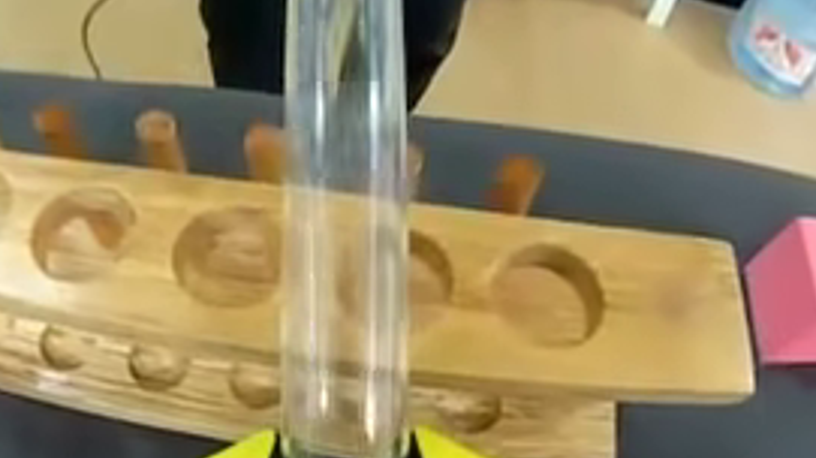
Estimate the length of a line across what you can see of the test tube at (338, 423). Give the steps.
True size ≈ 1.9 cm
Edge pixels: (284, 423), (404, 423)
Apparent size = 404 - 284 = 120 px
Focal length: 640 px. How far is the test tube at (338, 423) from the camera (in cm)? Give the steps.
Distance = focal length · true size / apparent size = 640 · 1.9 / 120 = 10.1 cm
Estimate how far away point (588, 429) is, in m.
0.168
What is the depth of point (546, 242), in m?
0.120
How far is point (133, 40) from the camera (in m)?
1.335
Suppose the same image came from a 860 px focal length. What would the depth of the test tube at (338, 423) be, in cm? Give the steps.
Distance = focal length · true size / apparent size = 860 · 1.9 / 120 = 13.6 cm
